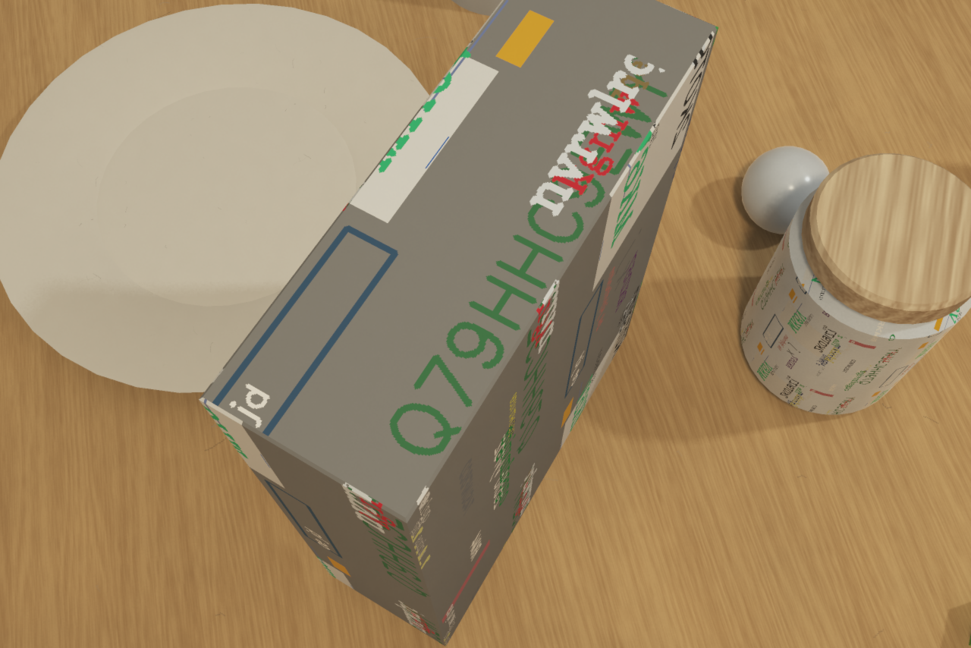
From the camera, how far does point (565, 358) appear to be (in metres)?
0.323

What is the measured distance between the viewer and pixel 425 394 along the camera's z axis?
0.233 m

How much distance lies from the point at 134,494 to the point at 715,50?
0.381 metres

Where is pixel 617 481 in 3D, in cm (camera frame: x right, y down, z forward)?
(5.9, 7.1, 44.4)

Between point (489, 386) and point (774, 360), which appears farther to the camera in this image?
point (774, 360)

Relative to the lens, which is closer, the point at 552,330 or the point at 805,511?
the point at 552,330

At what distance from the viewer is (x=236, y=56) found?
53.6cm

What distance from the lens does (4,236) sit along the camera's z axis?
48.3 cm

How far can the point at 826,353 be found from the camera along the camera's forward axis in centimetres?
40.1

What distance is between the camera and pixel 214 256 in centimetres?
48.9

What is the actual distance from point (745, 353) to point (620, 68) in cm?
22.3

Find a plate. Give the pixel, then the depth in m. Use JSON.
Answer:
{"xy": [189, 182], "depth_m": 0.508}

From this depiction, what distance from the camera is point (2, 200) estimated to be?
1.614ft

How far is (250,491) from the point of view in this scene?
1.451 feet

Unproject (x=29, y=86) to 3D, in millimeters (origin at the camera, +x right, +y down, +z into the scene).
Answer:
(-250, -130, 540)

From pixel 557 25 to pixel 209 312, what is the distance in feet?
0.851

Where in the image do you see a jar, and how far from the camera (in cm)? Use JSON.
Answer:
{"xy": [861, 284], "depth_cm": 36.2}

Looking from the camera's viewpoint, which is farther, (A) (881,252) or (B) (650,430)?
(B) (650,430)

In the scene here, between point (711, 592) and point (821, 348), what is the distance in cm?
11.5
